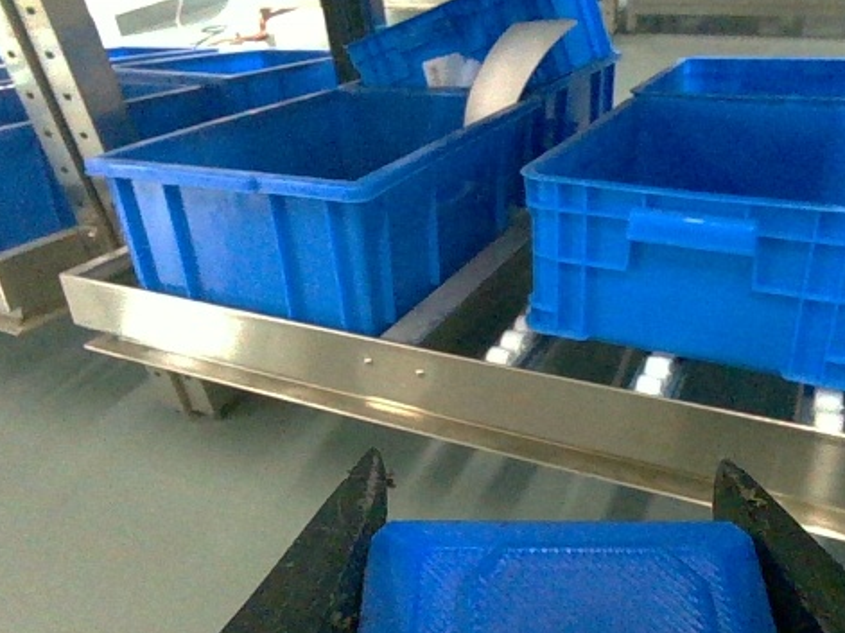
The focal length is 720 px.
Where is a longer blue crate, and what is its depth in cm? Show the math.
Position in the image: (501, 624)
Edges: (359, 626), (774, 626)
Size in pixels = 774 − 359 = 415 px
Actual size ≈ 3.8 cm
Distance = focal length × actual size / size in pixels = 720 × 3.8 / 415 = 6.6 cm
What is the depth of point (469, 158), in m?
0.838
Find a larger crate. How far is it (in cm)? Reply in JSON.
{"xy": [824, 81], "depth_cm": 126.7}
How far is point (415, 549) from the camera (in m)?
0.078
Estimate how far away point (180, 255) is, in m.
0.761
